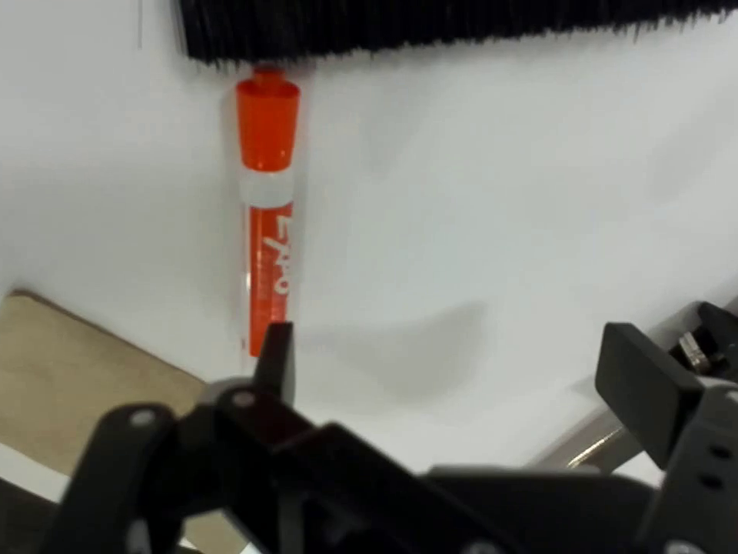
Which one's further back, pixel column 547, row 264 or pixel column 341, row 128? Tell me briefly.
The farther one is pixel column 547, row 264.
Estimate the distance from the camera to pixel column 695, row 378. [centimetres] Tell me briefly.
13.2 centimeters.
What is the depth value of pixel column 446, row 62 (centimetres)? Tell me briefly.
The camera is 15.4 centimeters from pixel column 446, row 62.
